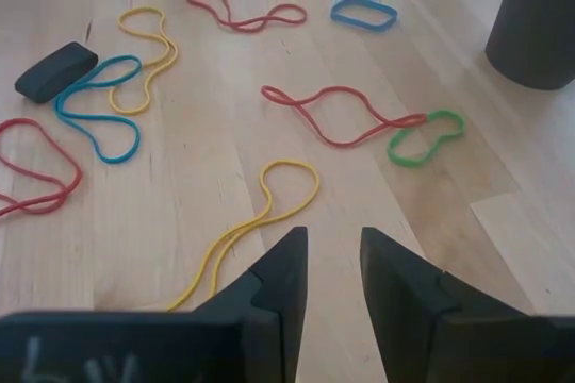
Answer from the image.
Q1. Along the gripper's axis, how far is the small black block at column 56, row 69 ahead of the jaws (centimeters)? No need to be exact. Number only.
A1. 17

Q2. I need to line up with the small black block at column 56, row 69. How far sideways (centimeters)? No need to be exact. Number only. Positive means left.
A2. +19

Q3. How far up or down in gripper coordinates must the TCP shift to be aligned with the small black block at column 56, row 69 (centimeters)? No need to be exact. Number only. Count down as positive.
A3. -5

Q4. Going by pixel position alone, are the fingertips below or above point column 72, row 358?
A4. above

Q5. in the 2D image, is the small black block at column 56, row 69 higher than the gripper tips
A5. yes

